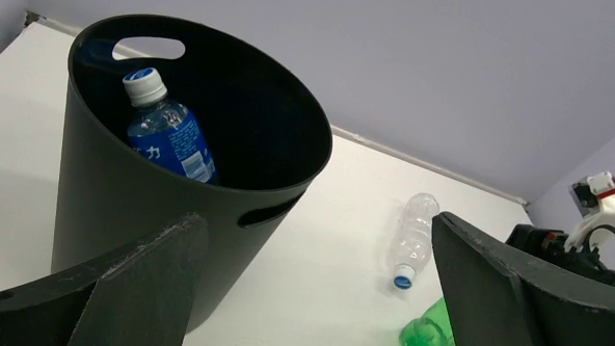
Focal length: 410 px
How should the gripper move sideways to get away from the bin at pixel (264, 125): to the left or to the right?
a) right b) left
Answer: a
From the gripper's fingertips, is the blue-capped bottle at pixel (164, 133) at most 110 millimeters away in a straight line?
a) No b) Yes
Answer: a
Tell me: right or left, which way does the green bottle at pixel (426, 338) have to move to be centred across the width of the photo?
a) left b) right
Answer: a
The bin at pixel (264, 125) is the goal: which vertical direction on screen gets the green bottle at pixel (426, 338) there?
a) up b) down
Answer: a
